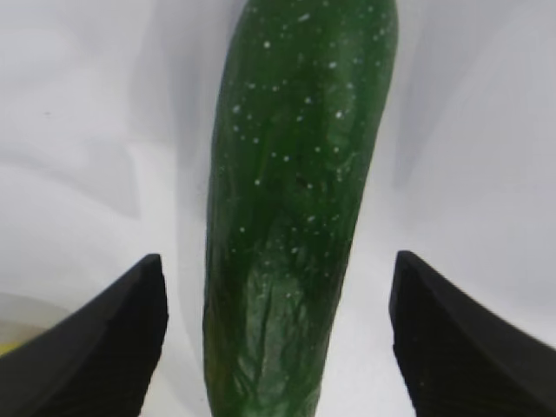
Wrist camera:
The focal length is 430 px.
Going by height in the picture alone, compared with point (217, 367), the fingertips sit higher.
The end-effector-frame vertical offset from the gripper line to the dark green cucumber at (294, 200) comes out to 2.9 centimetres up.
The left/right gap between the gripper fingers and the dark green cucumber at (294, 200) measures 0.5 centimetres to the right.
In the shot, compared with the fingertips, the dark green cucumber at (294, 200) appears higher.
